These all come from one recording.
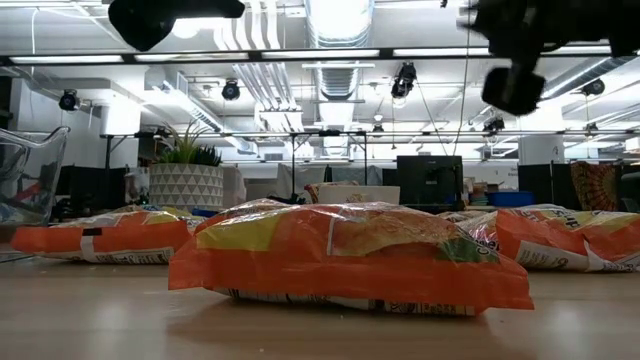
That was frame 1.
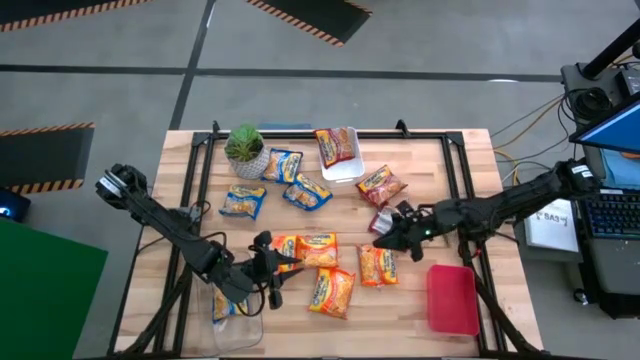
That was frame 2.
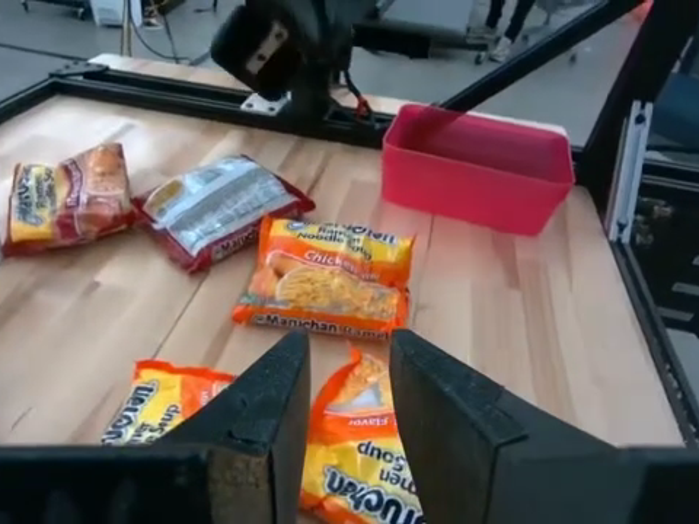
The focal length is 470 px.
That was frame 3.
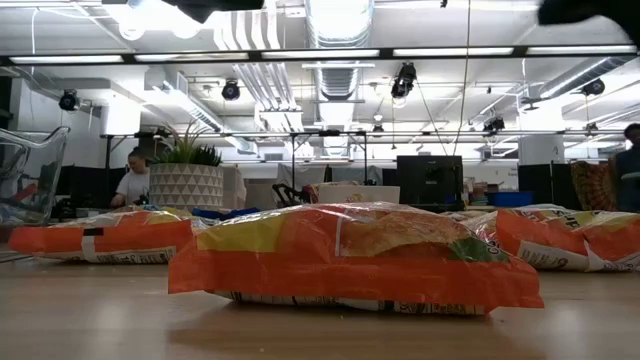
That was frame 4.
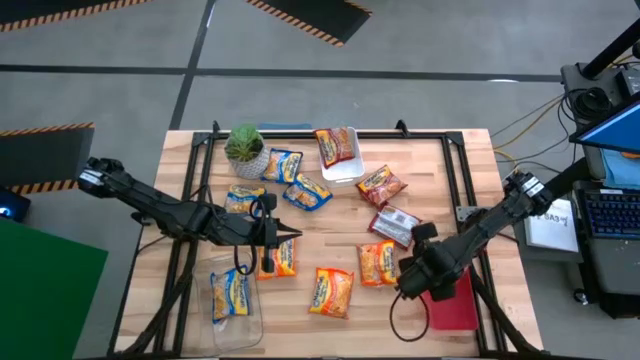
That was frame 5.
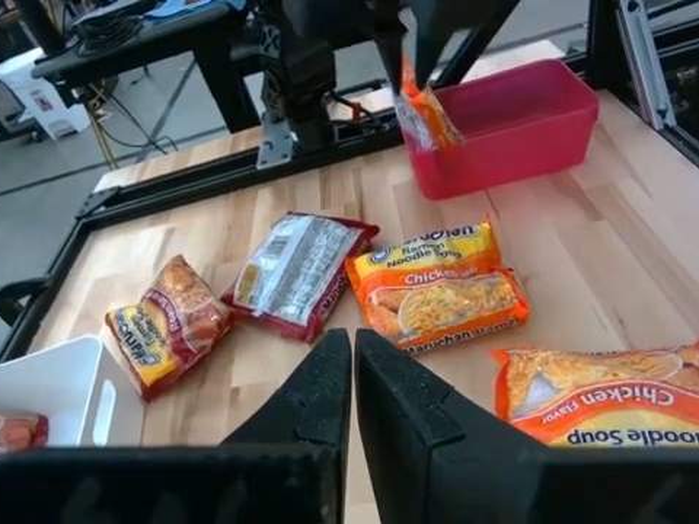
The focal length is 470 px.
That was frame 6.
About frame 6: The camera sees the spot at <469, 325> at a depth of 37 cm.
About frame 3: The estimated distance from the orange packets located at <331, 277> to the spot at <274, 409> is 29 cm.
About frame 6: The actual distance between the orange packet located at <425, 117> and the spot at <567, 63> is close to 28 cm.
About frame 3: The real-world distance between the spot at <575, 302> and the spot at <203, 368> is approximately 32 cm.
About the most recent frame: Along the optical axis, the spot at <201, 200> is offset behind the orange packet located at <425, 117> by 20 cm.
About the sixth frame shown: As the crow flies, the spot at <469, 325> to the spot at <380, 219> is 19 cm.
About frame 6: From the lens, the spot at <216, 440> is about 37 cm away.
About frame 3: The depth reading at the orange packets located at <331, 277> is 36 cm.
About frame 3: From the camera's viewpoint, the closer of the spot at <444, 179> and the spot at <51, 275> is the spot at <51, 275>.
